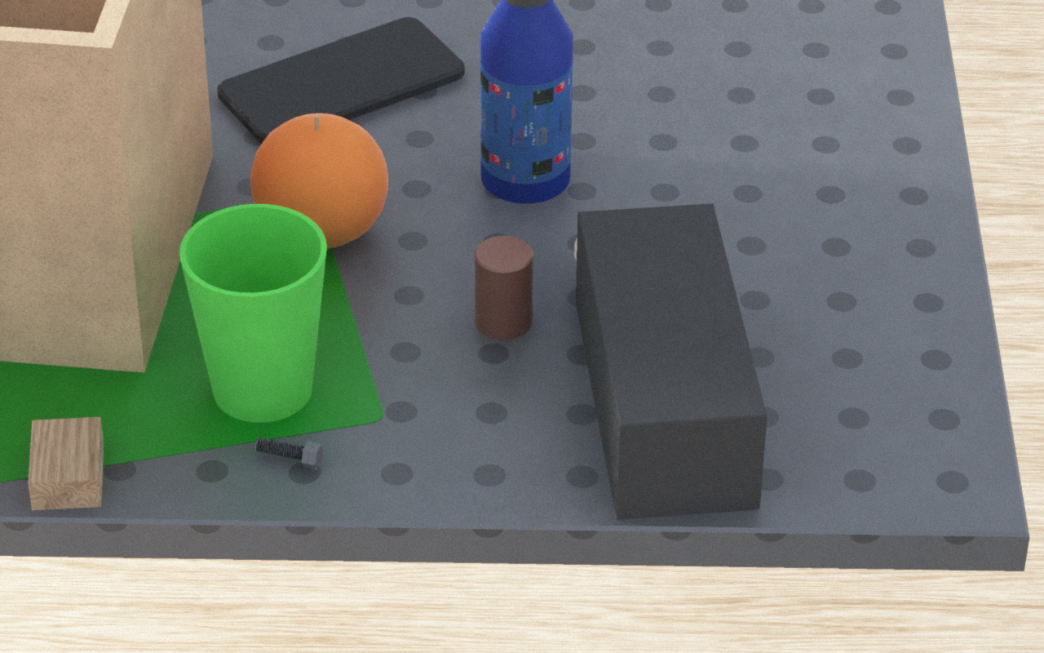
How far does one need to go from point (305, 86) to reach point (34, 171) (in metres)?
0.310

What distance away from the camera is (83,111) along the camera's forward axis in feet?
5.101

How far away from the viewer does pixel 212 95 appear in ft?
6.127

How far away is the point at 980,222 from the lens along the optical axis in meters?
3.217

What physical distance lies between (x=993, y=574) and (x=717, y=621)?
26.9 cm

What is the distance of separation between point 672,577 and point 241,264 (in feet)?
4.053

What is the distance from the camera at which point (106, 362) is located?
166.8cm

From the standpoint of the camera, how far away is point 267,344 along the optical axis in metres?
1.593

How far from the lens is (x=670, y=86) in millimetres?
1878

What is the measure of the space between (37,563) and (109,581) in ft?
0.244

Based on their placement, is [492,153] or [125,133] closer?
[125,133]

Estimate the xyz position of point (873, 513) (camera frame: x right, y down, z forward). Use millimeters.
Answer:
(186, 99, 1588)

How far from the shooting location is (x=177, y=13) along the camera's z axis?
5.518 ft

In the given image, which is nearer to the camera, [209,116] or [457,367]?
[457,367]

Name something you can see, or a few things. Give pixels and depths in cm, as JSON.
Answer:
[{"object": "block", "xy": [66, 464], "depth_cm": 158.4}, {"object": "box", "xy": [669, 362], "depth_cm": 157.5}]

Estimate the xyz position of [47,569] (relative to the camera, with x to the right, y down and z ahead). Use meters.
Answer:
(-0.445, 0.228, 2.813)

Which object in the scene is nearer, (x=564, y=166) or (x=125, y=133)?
(x=125, y=133)

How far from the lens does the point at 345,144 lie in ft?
5.621
